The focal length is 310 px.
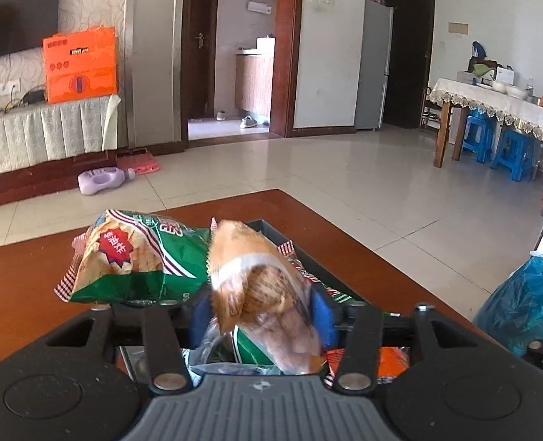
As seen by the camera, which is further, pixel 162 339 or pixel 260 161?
pixel 260 161

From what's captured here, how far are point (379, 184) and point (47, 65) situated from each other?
2051mm

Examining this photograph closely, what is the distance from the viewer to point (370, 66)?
2871mm

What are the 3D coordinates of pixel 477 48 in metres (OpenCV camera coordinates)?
(2.549, -2.081, 2.737)

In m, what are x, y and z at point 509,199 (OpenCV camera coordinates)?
(1.862, -0.155, 1.895)

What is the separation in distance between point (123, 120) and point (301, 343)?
213.5cm

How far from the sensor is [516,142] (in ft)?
7.854

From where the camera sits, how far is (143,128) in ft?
6.436

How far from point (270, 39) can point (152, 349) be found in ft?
10.790

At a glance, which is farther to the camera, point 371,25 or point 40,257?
point 371,25

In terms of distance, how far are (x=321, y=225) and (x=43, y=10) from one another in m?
2.072

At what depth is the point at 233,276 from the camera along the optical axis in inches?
4.77

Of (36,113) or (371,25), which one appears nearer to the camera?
(36,113)

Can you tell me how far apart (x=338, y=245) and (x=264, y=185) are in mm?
1364

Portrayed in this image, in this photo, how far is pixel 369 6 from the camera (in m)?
2.485

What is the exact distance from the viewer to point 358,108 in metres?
3.038

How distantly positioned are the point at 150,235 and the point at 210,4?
141.32 inches

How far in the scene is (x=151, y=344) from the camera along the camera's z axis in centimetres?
7.5

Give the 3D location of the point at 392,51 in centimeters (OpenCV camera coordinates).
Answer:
(175.1, -239.9, 372.0)

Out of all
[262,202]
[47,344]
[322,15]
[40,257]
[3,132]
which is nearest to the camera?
[47,344]

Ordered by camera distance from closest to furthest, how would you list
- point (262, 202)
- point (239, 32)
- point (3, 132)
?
point (262, 202) → point (3, 132) → point (239, 32)

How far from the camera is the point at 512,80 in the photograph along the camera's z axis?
8.008 feet

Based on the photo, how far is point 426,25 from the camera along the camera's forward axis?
3225 millimetres
